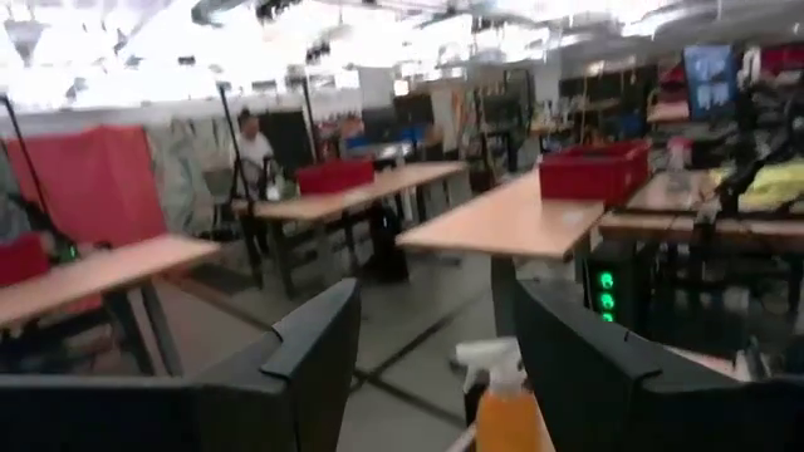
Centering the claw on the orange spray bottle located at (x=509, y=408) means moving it 109 mm to the right and 298 mm down.
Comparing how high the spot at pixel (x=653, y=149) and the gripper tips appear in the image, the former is higher.
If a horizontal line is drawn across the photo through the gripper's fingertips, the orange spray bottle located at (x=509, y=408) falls below it.
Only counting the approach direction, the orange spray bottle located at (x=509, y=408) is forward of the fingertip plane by 274 mm.
